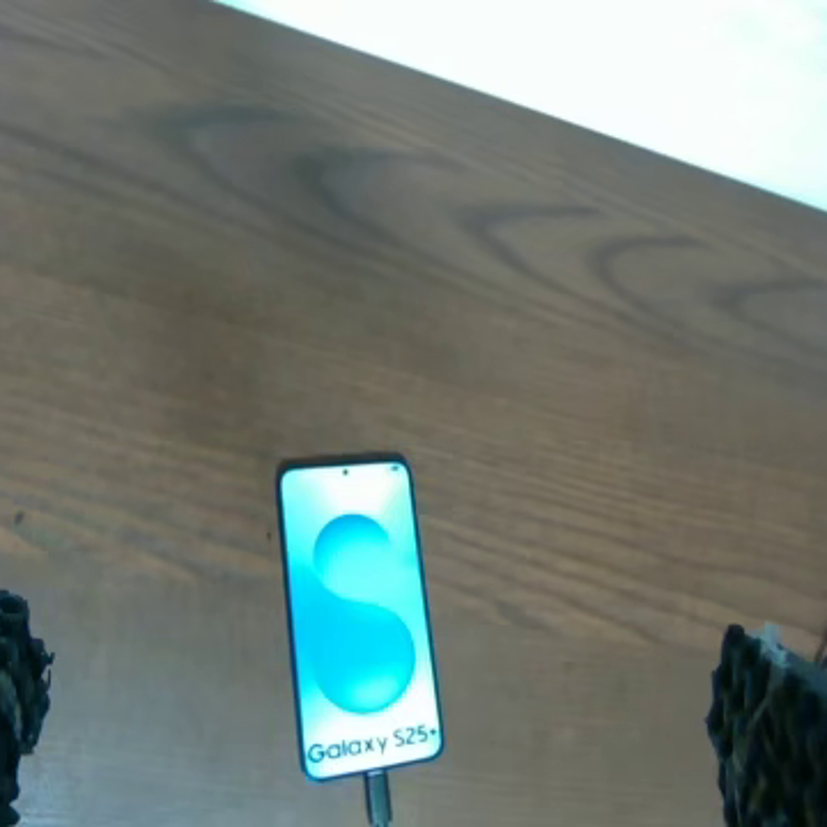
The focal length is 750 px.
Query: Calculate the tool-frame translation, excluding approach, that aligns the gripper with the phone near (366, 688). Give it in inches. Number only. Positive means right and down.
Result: [-0.4, 8.8]
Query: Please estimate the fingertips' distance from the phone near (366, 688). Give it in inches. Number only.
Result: 12.1
